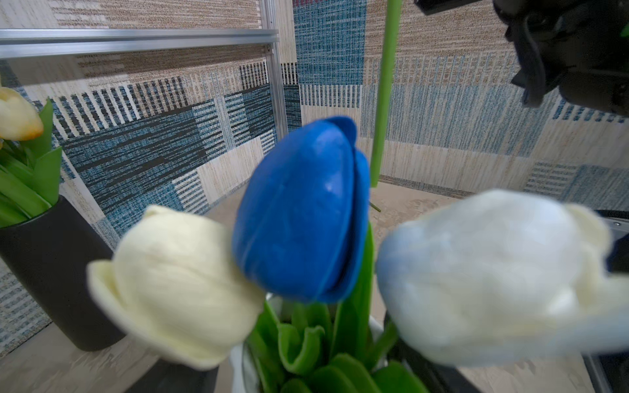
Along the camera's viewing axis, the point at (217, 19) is 545 mm out.
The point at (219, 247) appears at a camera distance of 63 mm.
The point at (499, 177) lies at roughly 555 mm from the camera.
